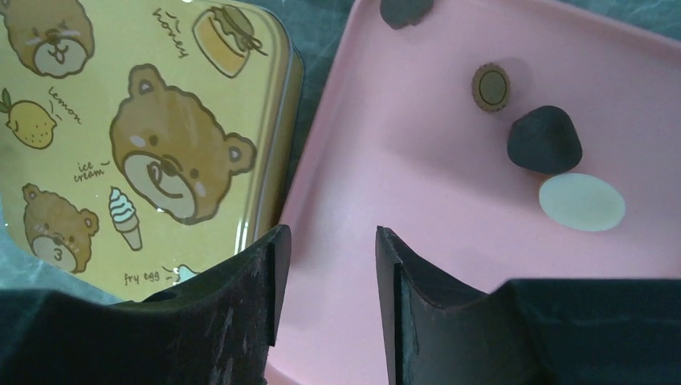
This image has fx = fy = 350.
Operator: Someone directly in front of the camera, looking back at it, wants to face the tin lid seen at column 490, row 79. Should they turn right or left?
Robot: left
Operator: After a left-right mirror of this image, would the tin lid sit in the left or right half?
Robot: left
